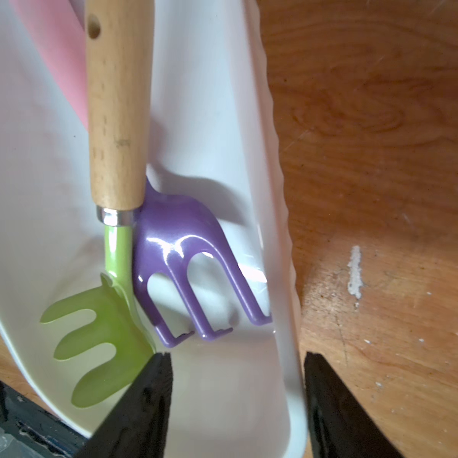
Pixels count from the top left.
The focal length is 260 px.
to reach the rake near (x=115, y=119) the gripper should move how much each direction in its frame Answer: left 0.050 m, up 0.078 m, forward 0.042 m
